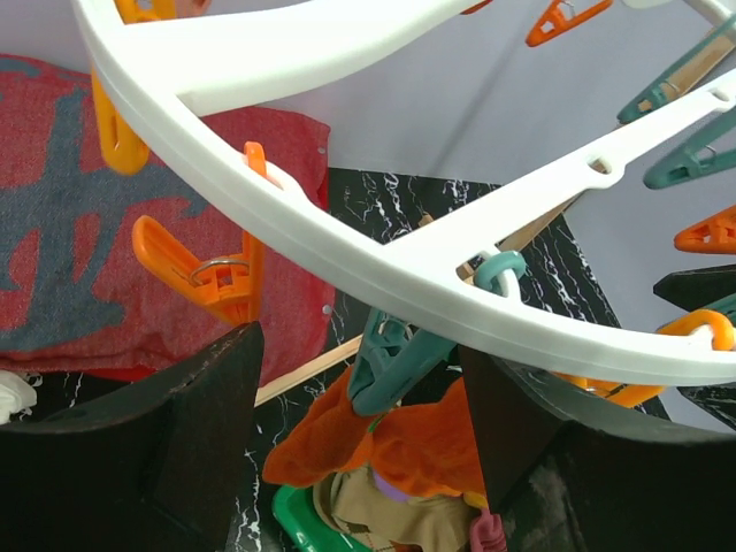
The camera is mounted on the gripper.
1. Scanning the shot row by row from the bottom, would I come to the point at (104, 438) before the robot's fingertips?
Yes.
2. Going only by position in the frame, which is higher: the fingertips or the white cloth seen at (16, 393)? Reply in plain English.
The fingertips are higher in the frame.
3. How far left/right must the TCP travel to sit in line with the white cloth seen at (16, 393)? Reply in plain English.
I'd say 30 centimetres to the left.
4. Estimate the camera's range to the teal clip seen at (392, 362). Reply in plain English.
Around 13 centimetres.
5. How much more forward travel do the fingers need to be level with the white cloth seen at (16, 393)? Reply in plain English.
Close to 9 centimetres.
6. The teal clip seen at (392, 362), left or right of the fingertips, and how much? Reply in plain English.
1 centimetre to the right to line up with the teal clip seen at (392, 362).
